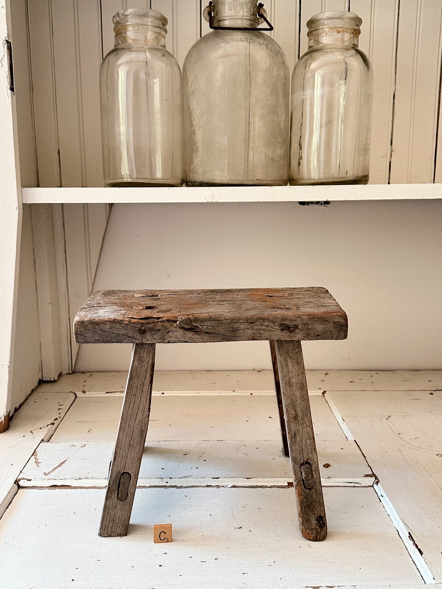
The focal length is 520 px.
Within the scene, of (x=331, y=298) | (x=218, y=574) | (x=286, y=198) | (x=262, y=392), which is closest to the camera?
(x=218, y=574)

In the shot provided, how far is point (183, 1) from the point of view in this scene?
1.10 metres

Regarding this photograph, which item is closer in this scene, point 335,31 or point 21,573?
point 21,573

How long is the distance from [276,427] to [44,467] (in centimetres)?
42

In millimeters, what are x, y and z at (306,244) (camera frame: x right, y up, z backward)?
(202, 120, -1225)

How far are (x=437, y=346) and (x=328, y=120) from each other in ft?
2.10

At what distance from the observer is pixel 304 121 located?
0.99 meters

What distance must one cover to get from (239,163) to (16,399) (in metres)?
0.66

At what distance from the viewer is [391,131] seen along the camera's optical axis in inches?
45.5

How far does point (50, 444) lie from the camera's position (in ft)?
3.02

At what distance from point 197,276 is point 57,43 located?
0.59 metres

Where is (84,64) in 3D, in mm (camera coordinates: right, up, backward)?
(-296, 498, -1116)

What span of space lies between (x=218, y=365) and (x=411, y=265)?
524 mm

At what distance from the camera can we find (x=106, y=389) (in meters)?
1.17

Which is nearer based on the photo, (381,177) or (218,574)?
(218,574)

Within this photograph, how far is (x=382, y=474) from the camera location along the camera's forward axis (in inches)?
32.6

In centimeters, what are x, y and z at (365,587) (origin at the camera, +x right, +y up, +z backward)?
(17, -34, -60)

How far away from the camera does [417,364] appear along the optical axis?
1.29m

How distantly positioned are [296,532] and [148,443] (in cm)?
34

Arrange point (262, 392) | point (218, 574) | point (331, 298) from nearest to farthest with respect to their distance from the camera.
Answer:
point (218, 574), point (331, 298), point (262, 392)

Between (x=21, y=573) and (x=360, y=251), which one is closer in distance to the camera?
(x=21, y=573)

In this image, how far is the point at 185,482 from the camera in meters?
0.81

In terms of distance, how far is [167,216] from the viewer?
1208 mm
